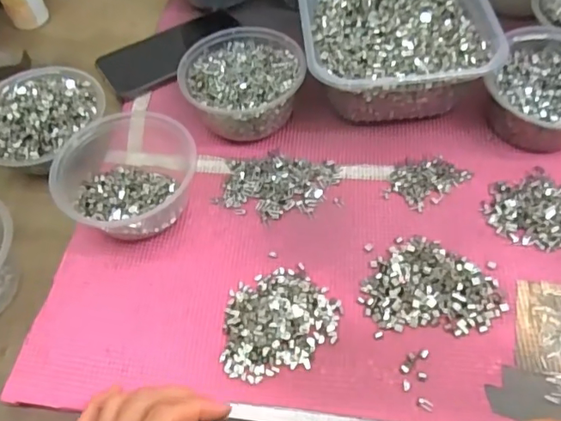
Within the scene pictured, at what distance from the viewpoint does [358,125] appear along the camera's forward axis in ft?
1.663

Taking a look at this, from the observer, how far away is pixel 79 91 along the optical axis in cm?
49.6

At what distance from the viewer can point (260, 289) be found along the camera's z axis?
41.2cm

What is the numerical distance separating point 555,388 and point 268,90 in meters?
0.322

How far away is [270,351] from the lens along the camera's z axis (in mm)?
384

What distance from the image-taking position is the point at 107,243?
1.471 ft

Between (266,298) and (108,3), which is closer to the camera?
(266,298)

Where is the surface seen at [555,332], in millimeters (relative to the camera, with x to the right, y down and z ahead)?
(199, 88, 383)

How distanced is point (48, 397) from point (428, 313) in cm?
28.1

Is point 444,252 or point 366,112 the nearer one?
point 444,252

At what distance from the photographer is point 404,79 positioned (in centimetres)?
44.5

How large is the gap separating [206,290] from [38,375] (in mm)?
135

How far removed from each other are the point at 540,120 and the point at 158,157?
33.2 centimetres

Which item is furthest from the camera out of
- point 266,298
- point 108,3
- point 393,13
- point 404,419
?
point 108,3

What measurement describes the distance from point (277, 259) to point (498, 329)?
0.570 feet

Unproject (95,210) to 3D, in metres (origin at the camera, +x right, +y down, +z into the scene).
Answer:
(-0.152, 0.000, 0.436)

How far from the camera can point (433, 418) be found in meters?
0.356

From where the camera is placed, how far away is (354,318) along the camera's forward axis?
39.6 centimetres

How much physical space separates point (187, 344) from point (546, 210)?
304 mm

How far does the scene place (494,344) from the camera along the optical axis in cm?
38.2

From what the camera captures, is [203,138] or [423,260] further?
[203,138]

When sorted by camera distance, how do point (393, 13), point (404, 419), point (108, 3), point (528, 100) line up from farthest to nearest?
point (108, 3), point (393, 13), point (528, 100), point (404, 419)

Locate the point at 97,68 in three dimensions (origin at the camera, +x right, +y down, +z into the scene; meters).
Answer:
(-0.196, -0.152, 0.566)
